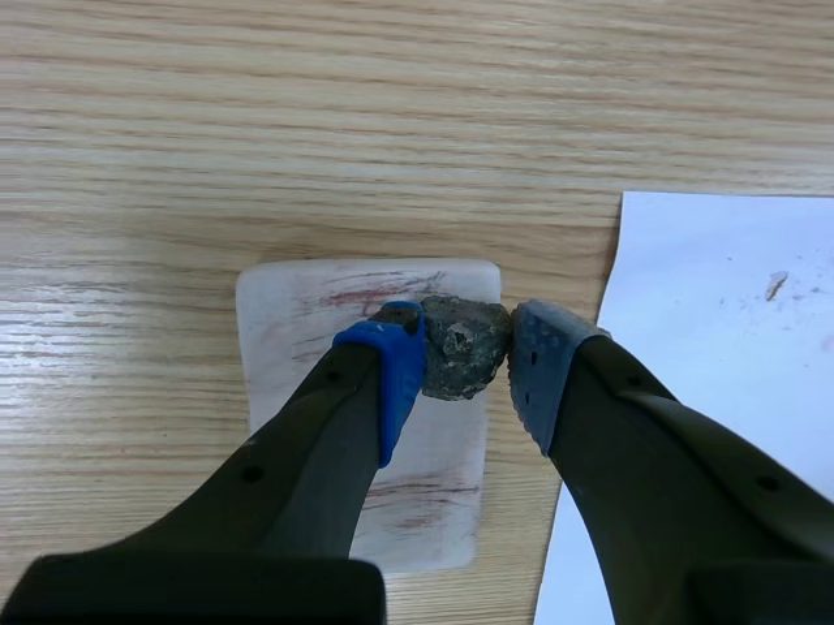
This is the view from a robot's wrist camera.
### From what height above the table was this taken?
Roughly 125 millimeters

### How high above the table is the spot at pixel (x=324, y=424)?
Roughly 51 millimeters

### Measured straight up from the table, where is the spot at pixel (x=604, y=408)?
Roughly 45 millimeters

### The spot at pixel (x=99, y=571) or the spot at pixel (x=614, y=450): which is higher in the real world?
The spot at pixel (x=99, y=571)

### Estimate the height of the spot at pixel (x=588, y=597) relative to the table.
Roughly 0 millimeters

